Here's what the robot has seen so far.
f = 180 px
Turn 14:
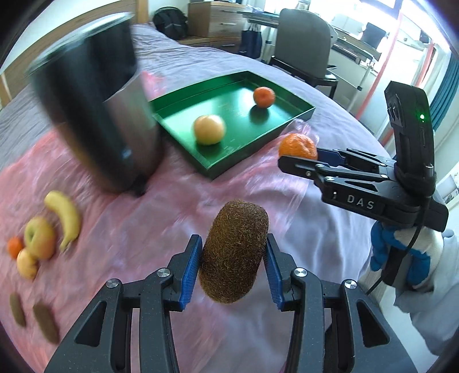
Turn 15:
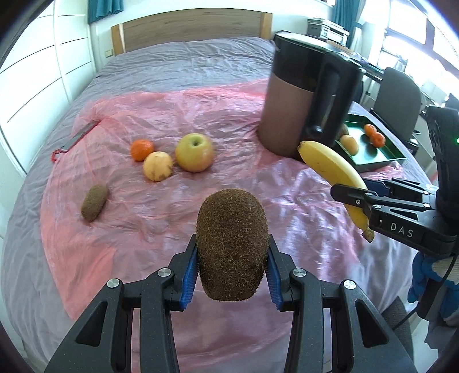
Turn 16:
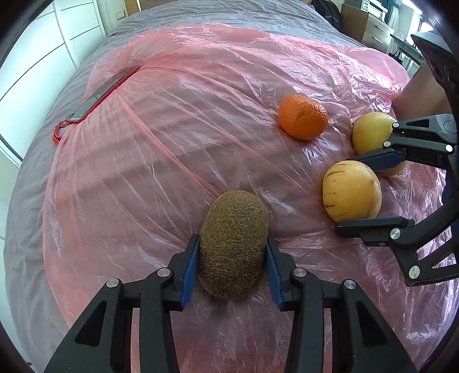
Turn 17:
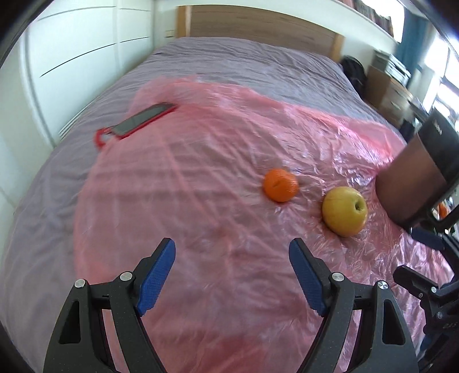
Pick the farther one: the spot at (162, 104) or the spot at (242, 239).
The spot at (162, 104)
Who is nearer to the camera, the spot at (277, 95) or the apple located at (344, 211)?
The apple located at (344, 211)
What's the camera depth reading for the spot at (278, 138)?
0.275 m
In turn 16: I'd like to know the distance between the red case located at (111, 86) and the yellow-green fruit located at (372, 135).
0.385 m
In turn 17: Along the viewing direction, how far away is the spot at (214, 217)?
0.201 m
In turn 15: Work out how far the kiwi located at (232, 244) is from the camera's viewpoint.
0.091 m
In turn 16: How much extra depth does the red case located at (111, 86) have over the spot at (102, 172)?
0.094 m
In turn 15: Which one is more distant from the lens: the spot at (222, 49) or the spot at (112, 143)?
The spot at (222, 49)
